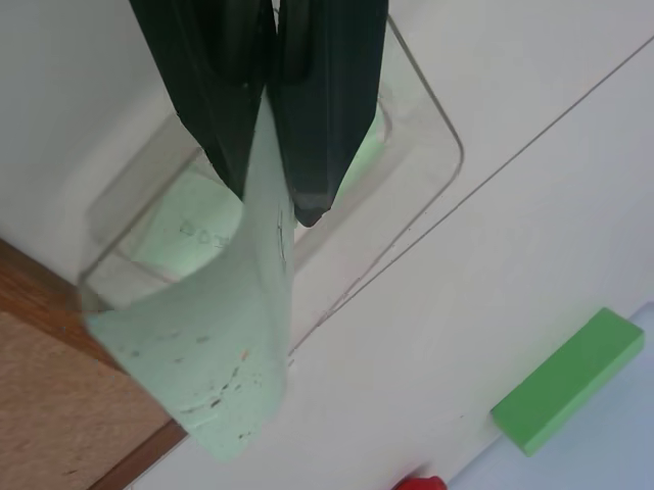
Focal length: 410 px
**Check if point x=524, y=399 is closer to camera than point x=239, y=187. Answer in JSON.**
{"result": false}

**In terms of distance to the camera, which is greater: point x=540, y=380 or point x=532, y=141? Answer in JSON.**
{"result": "point x=540, y=380"}

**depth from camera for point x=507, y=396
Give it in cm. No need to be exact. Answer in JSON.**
{"result_cm": 49}

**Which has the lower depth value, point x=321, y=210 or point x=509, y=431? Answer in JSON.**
{"result": "point x=321, y=210"}

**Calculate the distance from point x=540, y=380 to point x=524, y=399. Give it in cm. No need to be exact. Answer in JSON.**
{"result_cm": 3}

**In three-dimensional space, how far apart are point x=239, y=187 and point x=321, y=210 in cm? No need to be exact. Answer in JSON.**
{"result_cm": 2}

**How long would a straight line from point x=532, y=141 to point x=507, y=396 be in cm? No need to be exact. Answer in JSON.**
{"result_cm": 34}

